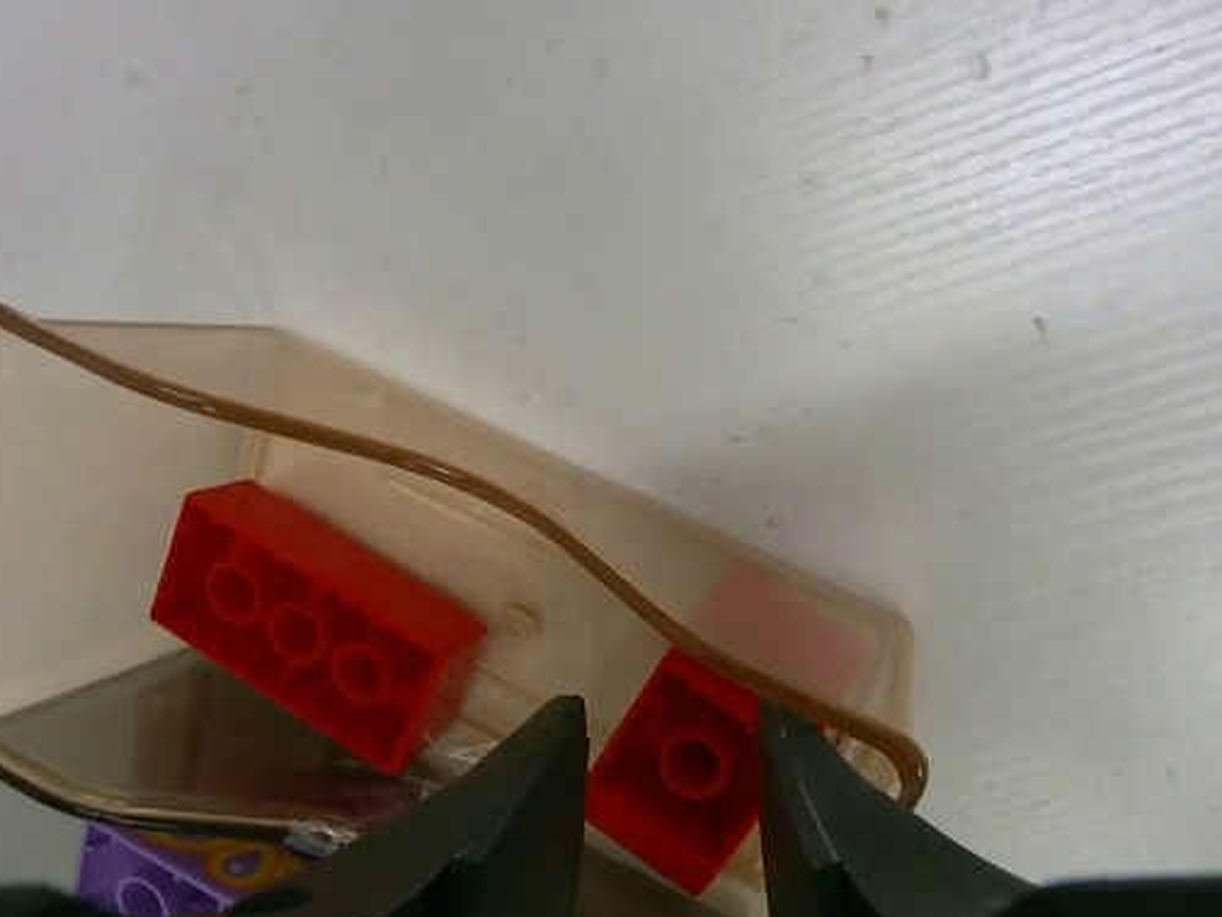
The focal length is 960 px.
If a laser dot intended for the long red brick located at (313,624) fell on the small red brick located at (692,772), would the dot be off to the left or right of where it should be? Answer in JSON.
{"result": "right"}

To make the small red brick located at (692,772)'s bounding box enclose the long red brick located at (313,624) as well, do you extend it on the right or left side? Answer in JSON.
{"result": "left"}

